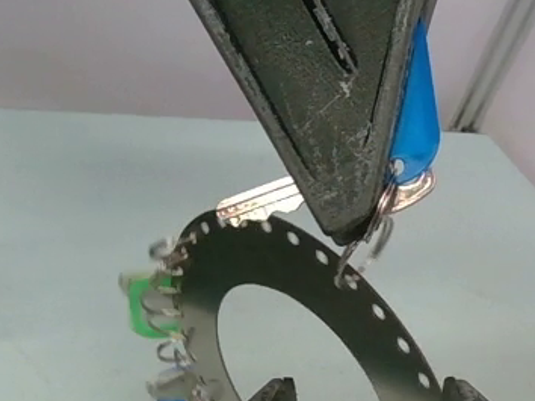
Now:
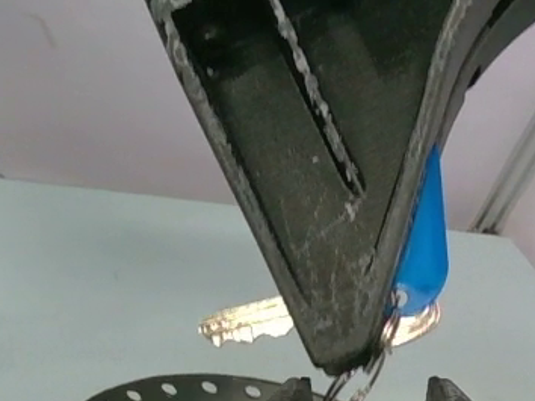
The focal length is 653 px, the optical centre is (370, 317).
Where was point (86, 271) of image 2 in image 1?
[71, 194]
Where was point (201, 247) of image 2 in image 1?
[182, 163]
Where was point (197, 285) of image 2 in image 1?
[181, 201]
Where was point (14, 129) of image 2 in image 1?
out of view
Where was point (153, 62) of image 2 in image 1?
out of view
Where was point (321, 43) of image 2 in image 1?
out of view
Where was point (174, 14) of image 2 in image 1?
moved
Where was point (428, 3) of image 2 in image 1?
out of view
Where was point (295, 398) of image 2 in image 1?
on the gripper
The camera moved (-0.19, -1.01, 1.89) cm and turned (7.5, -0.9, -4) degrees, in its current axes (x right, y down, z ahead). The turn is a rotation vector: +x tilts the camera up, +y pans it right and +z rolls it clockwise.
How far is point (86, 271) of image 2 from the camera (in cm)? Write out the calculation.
Match in image 1: (71, 194)
Lens distortion: small
Without the rotation = (71, 194) rotated by (-7.5, 0.9, 4) degrees = (95, 262)
Disparity in x = 95 - 86 = 9 px, too small to triangulate
Estimated depth ~ 54.6 cm
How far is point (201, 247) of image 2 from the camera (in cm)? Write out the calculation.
Match in image 1: (182, 163)
Lens distortion: small
Without the rotation = (182, 163) rotated by (-7.5, 0.9, 4) degrees = (205, 239)
Disparity in y = 239 - 247 = -8 px, too small to triangulate
Estimated depth ~ 63.5 cm
